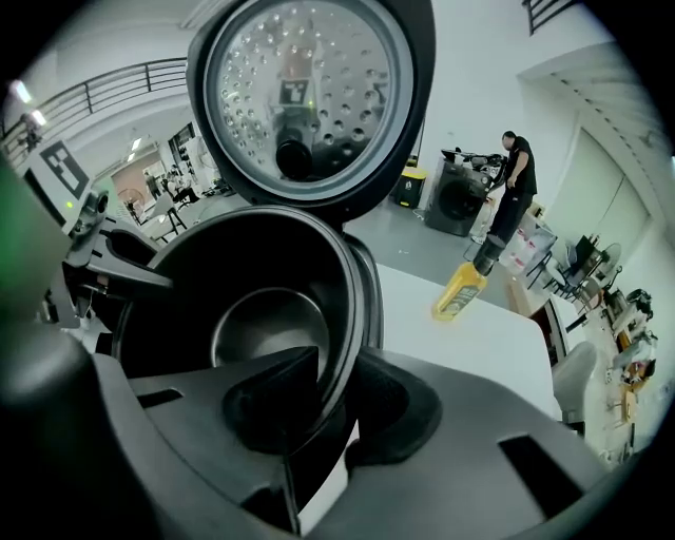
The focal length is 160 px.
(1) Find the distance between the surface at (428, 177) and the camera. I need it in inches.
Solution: 79.2in.
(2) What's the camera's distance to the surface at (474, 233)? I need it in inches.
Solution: 69.0in.
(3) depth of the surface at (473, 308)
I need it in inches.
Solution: 12.5in.
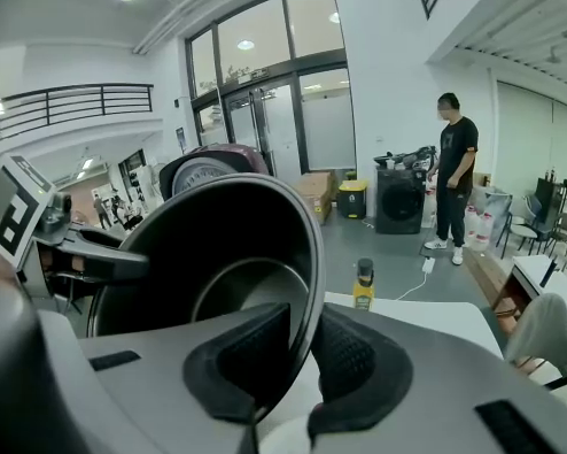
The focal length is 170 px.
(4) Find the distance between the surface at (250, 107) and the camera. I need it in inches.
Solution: 116.4in.
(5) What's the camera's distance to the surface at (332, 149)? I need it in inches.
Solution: 110.2in.
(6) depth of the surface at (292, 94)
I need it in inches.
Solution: 101.8in.
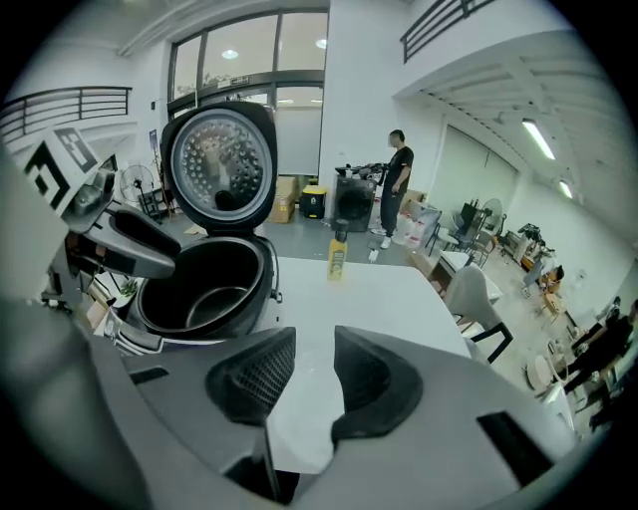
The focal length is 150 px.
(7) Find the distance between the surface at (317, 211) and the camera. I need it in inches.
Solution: 107.2in.
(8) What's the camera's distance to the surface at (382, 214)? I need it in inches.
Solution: 82.7in.
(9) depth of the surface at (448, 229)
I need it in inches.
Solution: 100.5in.
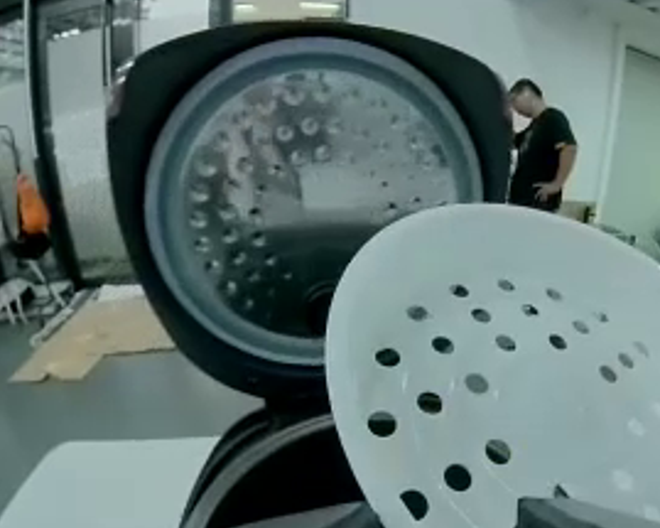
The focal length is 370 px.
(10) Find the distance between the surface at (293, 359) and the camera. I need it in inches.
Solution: 11.7in.
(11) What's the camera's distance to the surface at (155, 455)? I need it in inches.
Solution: 20.4in.
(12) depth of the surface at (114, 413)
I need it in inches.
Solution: 72.8in.
